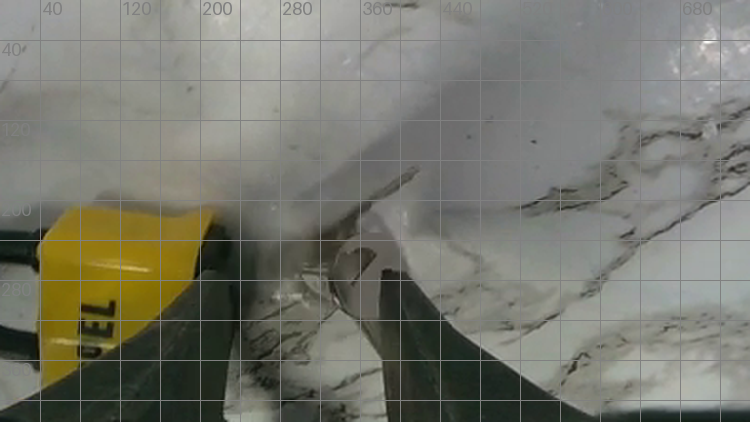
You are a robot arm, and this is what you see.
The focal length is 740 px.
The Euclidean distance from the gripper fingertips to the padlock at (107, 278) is 0.042 m.
